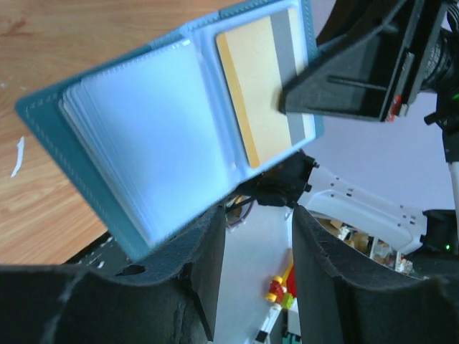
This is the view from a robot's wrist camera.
The card holder near (44, 107) lies at roughly 115 millimetres from the camera.
Compared with the fingertips, the card holder near (44, 107) sits off to the side by 80 millimetres left.
